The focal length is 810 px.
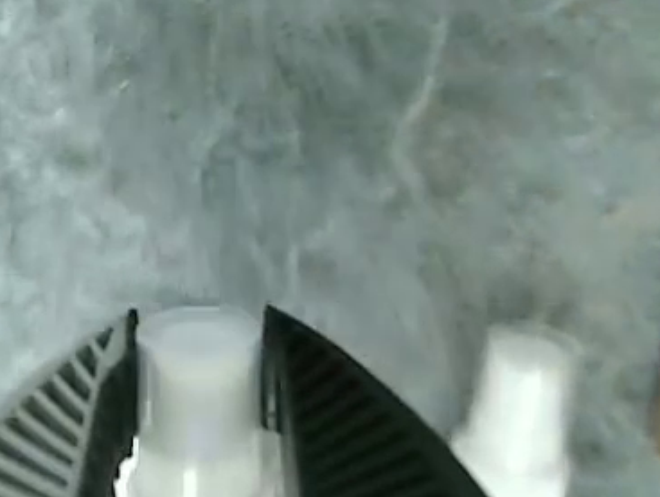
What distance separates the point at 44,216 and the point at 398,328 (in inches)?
2.67

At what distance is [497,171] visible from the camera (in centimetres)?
14.4

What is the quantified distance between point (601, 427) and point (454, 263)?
0.154 feet

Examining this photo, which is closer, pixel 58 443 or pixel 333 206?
pixel 58 443

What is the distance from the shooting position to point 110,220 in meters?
0.141

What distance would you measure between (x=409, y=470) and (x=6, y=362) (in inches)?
3.42

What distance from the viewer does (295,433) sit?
107 mm

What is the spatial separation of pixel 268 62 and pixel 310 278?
39 mm

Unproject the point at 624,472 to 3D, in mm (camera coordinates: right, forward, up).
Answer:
(59, 170, -45)

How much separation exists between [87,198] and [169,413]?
4.1 centimetres

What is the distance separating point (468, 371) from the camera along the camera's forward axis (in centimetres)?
15.8

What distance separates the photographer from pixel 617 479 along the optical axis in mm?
170

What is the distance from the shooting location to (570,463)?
0.168 m

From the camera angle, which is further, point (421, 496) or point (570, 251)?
point (570, 251)

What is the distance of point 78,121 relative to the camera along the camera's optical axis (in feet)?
0.440

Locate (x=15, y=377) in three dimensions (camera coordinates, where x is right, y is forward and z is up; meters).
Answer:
(-0.060, 0.150, -0.025)

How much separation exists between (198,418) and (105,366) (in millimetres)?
18

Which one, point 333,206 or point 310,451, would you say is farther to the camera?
point 333,206

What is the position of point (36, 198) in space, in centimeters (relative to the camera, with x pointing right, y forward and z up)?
(-5.1, 13.8, 0.9)

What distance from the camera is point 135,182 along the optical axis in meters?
0.139

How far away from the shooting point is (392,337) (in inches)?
6.06
